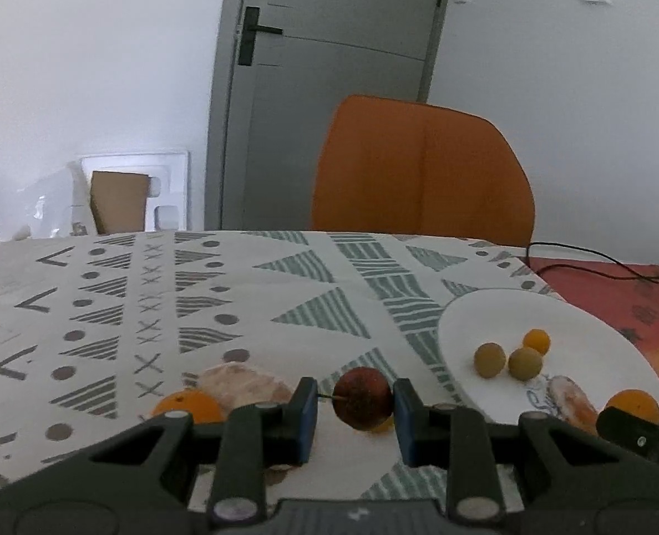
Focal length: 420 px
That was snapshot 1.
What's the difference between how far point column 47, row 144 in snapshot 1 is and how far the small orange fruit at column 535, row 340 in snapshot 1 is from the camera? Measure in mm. 1014
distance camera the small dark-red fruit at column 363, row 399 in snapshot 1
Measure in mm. 136
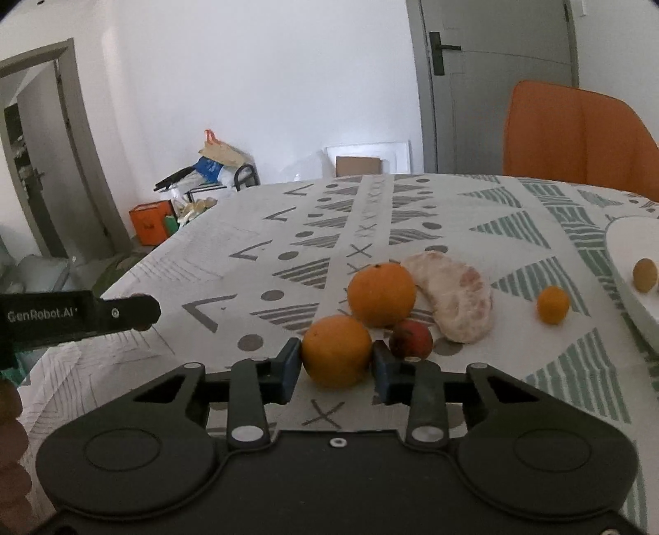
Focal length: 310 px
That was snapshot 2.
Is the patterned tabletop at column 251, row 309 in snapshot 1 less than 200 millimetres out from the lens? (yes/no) No
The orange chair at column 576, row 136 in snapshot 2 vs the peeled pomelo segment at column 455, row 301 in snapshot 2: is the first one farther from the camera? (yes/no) Yes
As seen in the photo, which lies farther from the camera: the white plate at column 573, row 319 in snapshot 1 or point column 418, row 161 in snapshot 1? point column 418, row 161 in snapshot 1
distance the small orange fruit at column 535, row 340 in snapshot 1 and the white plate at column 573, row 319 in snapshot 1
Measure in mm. 59
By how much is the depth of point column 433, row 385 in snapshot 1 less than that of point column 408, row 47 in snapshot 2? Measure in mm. 911
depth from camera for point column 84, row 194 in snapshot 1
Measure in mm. 1386
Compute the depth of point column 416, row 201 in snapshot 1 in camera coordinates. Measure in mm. 797
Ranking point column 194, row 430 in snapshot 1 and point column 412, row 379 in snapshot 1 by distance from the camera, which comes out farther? point column 412, row 379 in snapshot 1
